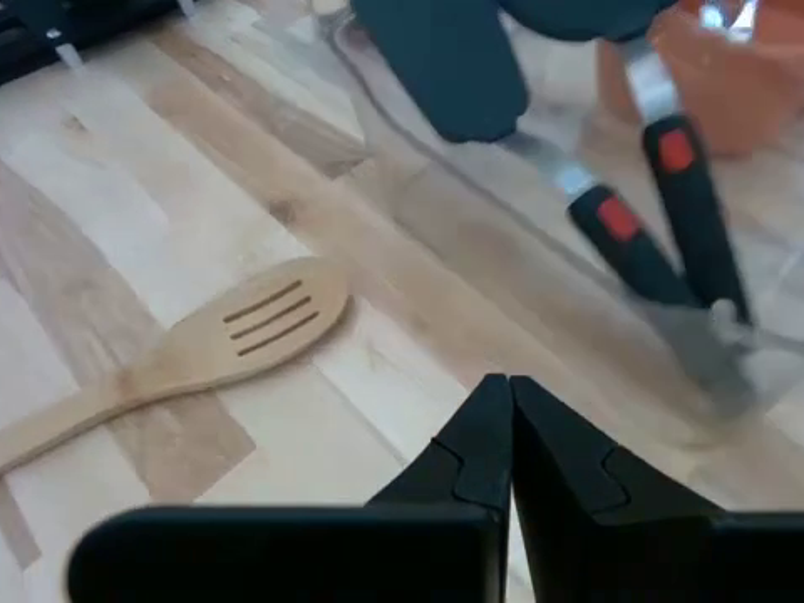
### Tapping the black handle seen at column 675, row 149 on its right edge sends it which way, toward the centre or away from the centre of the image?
toward the centre

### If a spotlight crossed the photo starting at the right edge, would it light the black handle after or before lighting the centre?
before

